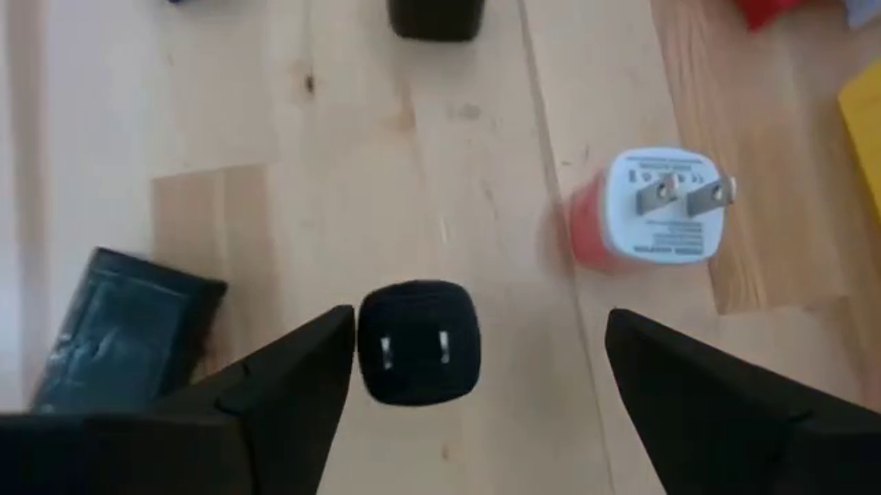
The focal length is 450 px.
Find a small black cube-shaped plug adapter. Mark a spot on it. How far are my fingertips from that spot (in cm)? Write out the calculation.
Where the fingertips would meet: at (485, 326), depth ≈ 10.9 cm
Small black cube-shaped plug adapter: at (419, 343), depth ≈ 10.4 cm
Forward = object depth - fingertip depth = 10.4 - 10.9 = -0.5 cm
Right of the fingertips ≈ -1.6 cm
Down from the fingertips ≈ 0.3 cm
Distance = sqrt(forward^2 + right^2 + down^2) = sqrt((-0.5)^2 + (-1.6)^2 + 0.3^2) = 1.7 cm
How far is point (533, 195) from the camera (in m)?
0.147
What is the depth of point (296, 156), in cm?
14.8
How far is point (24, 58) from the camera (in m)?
0.151
